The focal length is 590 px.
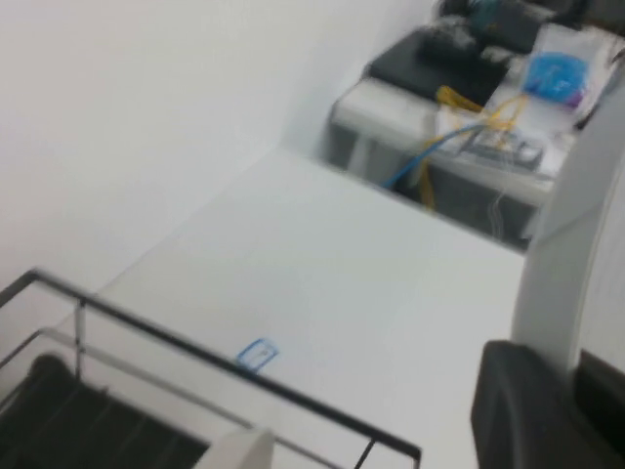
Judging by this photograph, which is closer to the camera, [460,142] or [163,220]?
[163,220]

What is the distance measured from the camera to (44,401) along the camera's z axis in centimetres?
46.8

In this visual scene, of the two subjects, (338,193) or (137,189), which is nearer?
(137,189)

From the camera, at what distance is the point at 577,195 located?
0.342 ft

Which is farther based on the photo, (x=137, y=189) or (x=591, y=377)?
(x=137, y=189)

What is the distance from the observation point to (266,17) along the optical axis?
660 millimetres

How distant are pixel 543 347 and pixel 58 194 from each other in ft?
1.521

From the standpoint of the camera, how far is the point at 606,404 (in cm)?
9.1

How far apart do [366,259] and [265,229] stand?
13.7 centimetres

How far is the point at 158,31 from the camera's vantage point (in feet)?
1.668

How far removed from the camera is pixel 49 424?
1.486 ft

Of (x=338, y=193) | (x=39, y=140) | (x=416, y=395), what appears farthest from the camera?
(x=338, y=193)

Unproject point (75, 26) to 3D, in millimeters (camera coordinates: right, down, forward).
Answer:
(-166, -157, 424)

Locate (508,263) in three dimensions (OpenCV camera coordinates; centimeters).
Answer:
(28.2, 2.2, 84.4)

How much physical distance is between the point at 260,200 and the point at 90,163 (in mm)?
316

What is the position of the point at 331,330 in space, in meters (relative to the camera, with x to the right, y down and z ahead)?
(0.025, 0.093, 0.659)

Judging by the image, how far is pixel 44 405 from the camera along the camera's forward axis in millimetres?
466

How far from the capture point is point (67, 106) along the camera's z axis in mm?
453

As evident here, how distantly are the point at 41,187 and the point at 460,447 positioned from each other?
0.448 meters

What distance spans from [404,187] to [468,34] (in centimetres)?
41.6

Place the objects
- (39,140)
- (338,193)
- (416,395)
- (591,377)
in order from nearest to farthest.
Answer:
(591,377), (39,140), (416,395), (338,193)

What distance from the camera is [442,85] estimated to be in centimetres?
113.8

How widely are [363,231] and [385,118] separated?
30.8 cm
